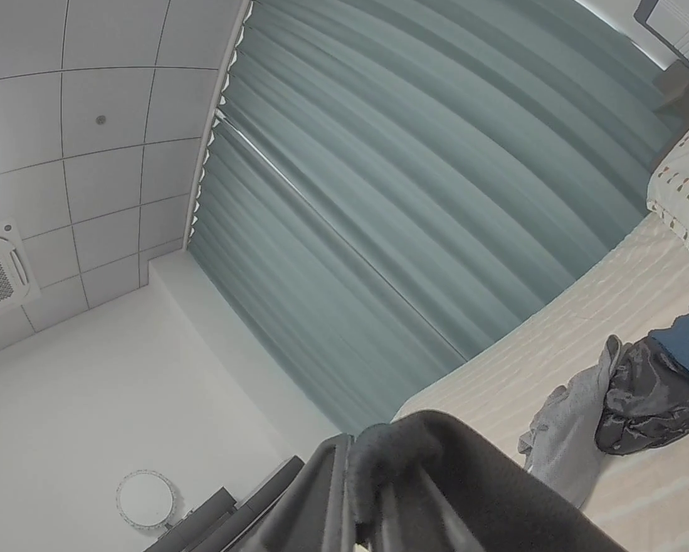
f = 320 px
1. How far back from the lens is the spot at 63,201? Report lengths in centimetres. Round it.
About 187 centimetres
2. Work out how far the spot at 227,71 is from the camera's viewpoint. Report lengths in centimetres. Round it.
About 212 centimetres
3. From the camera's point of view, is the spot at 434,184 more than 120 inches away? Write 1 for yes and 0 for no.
0
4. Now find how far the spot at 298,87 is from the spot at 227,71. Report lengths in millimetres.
About 757 millimetres
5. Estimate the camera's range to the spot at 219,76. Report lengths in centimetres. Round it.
About 213 centimetres
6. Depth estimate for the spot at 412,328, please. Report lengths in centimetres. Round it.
About 198 centimetres
